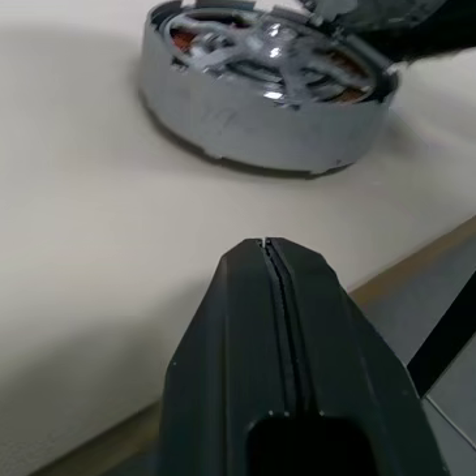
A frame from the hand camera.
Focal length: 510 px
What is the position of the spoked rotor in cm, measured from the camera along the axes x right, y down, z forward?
1.8, -5.7, 16.7
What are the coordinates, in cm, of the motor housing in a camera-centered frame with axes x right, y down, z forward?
0.8, -2.5, 14.4
